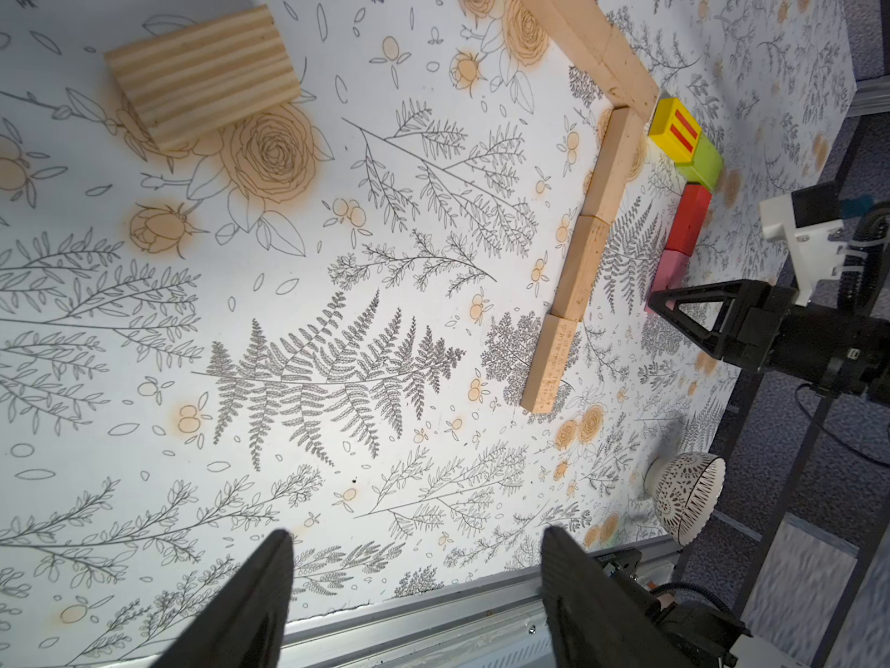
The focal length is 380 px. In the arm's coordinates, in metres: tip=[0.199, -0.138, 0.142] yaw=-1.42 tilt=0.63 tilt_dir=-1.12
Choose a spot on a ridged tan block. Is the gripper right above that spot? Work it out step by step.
Ridged tan block: at (197, 77)
Where the gripper would land: (274, 374)
Offset right in the picture ≈ -0.019 m
Offset up in the picture ≈ 0.120 m
Picture right, in the arm's axes = (cos(yaw), sin(yaw)) = (cos(-1.42), sin(-1.42)) = (0.150, -0.989)
Picture up, in the arm's axes = (-sin(yaw), cos(yaw)) = (0.989, 0.150)
Move = offset right · picture right + offset up · picture up = -0.019 · (0.150, -0.989) + 0.120 · (0.989, 0.150) = (0.116, 0.037) m
New position = tip + move = (0.199, -0.138) + (0.116, 0.037) = (0.315, -0.101) m
Distance to move = √(0.116² + 0.037²) = 0.122 m
Lined up (within 0.02 m)? 0.122 ≥ 0.02, so no
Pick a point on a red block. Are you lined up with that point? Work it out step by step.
Red block: at (693, 205)
Where the gripper would land: (274, 374)
Offset right in the picture ≈ 0.396 m
Offset up in the picture ≈ 0.080 m
Picture right, in the arm's axes = (cos(yaw), sin(yaw)) = (cos(-1.42), sin(-1.42)) = (0.150, -0.989)
Picture up, in the arm's axes = (-sin(yaw), cos(yaw)) = (0.989, 0.150)
Move = offset right · picture right + offset up · picture up = 0.396 · (0.150, -0.989) + 0.080 · (0.989, 0.150) = (0.139, -0.380) m
New position = tip + move = (0.199, -0.138) + (0.139, -0.380) = (0.338, -0.518) m
Distance to move = √(0.139² + (-0.380)²) = 0.405 m
Lined up (within 0.02 m)? 0.405 ≥ 0.02, so no
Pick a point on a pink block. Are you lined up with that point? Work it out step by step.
Pink block: at (671, 270)
Where the gripper would land: (274, 374)
Offset right in the picture ≈ 0.377 m
Offset up in the picture ≈ 0.023 m
Picture right, in the arm's axes = (cos(yaw), sin(yaw)) = (cos(-1.42), sin(-1.42)) = (0.150, -0.989)
Picture up, in the arm's axes = (-sin(yaw), cos(yaw)) = (0.989, 0.150)
Move = offset right · picture right + offset up · picture up = 0.377 · (0.150, -0.989) + 0.023 · (0.989, 0.150) = (0.079, -0.369) m
New position = tip + move = (0.199, -0.138) + (0.079, -0.369) = (0.278, -0.507) m
Distance to move = √(0.079² + (-0.369)²) = 0.377 m
Lined up (within 0.02 m)? 0.377 ≥ 0.02, so no
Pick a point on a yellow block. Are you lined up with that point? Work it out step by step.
Yellow block: at (675, 131)
Where the gripper would land: (274, 374)
Offset right in the picture ≈ 0.331 m
Offset up in the picture ≈ 0.135 m
Picture right, in the arm's axes = (cos(yaw), sin(yaw)) = (cos(-1.42), sin(-1.42)) = (0.150, -0.989)
Picture up, in the arm's axes = (-sin(yaw), cos(yaw)) = (0.989, 0.150)
Move = offset right · picture right + offset up · picture up = 0.331 · (0.150, -0.989) + 0.135 · (0.989, 0.150) = (0.183, -0.307) m
New position = tip + move = (0.199, -0.138) + (0.183, -0.307) = (0.382, -0.445) m
Distance to move = √(0.183² + (-0.307)²) = 0.357 m
Lined up (within 0.02 m)? 0.357 ≥ 0.02, so no
